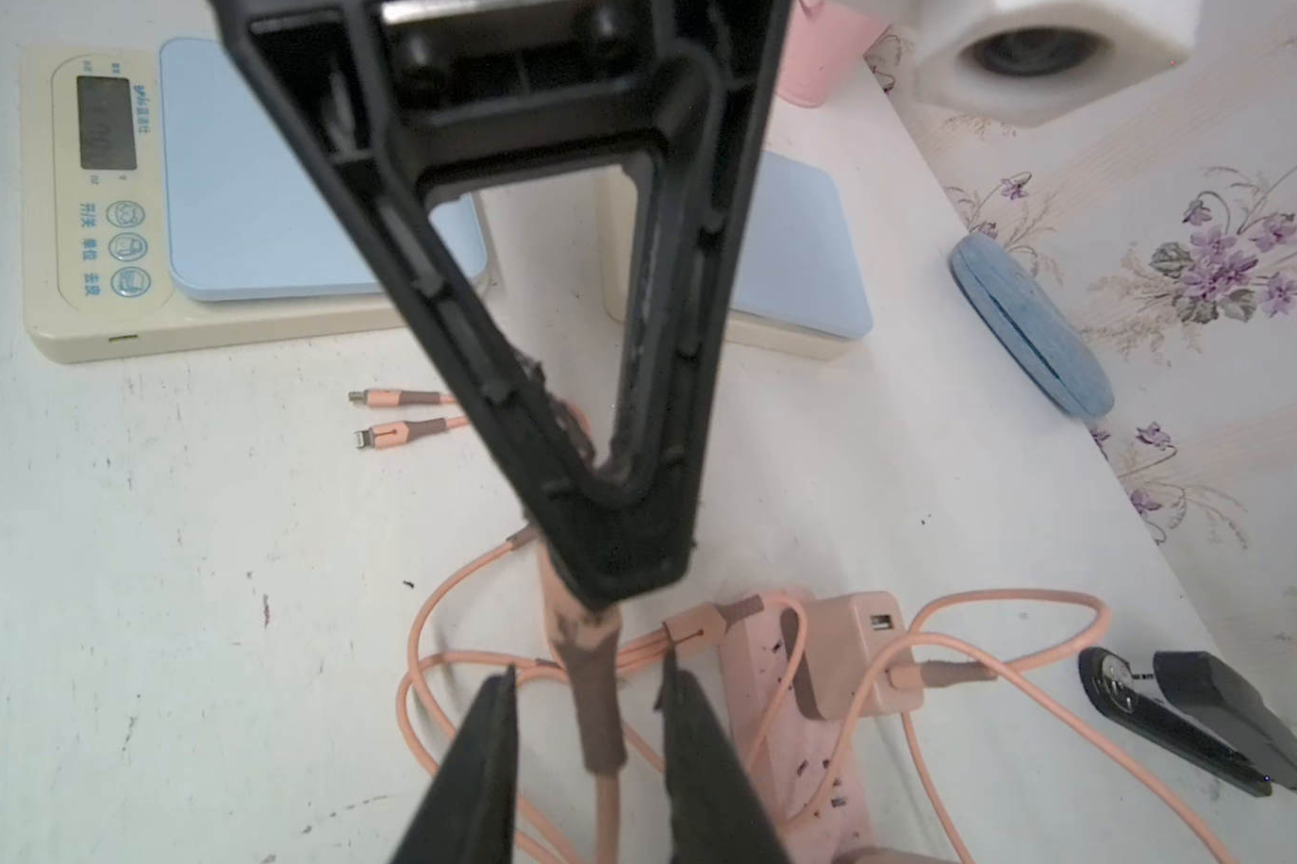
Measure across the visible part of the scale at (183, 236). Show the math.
Actual span ~ 12.8 cm
Opposite edges: (182, 38), (216, 345)
Span in the image = sqrt((216 - 182)**2 + (345 - 38)**2) = 309 px
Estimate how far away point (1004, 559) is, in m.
0.400
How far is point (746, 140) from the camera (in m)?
0.076
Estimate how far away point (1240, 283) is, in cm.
45.0
